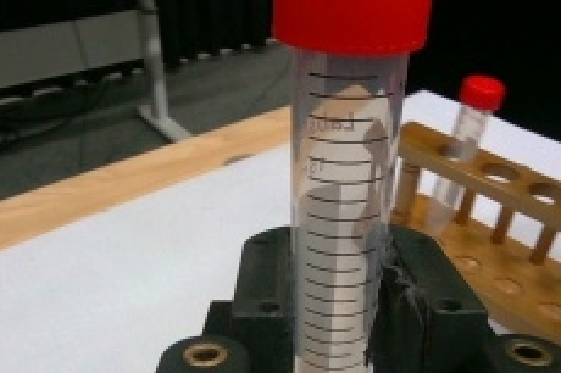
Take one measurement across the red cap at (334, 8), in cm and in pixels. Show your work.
Real size: about 1.9 cm
Edges: (274, 8), (428, 8)
Apparent size = 428 - 274 = 154 px
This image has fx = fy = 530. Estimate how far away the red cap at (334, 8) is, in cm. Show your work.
Depth = focal length * real size / apparent size = 530 * 1.9 / 154 = 6.5 cm
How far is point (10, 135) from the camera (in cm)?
179.6
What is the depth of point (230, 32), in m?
2.42
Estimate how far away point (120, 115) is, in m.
1.97
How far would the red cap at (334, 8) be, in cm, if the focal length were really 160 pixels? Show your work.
Depth = focal length * real size / apparent size = 160 * 1.9 / 154 = 2.0 cm
